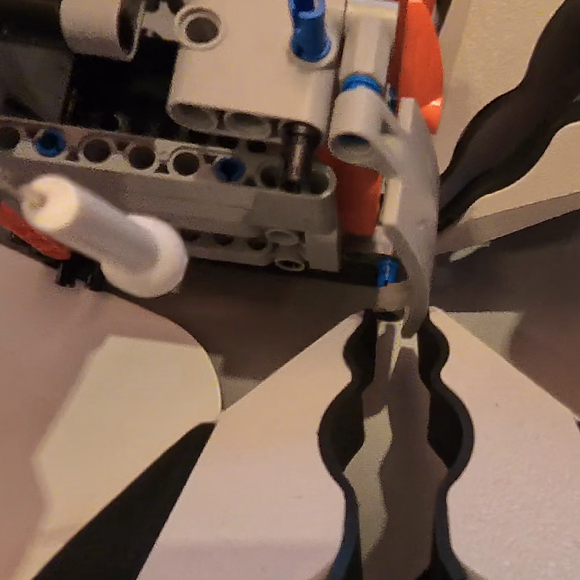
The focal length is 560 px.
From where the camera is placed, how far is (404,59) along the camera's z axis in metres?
0.097

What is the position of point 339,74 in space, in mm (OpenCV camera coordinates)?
(9, -31, 89)

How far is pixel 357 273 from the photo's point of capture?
16.4 cm

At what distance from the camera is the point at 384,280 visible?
0.143 m

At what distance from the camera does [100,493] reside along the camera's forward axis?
0.527 feet

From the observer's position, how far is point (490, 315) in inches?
6.63

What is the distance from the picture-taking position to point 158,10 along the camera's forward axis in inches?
3.99

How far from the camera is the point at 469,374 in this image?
0.329ft

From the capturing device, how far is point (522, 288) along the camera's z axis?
0.170 m

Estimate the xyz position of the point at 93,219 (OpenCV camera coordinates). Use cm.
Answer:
(-1.8, -0.6, 6.2)

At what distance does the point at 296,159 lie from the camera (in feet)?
0.285
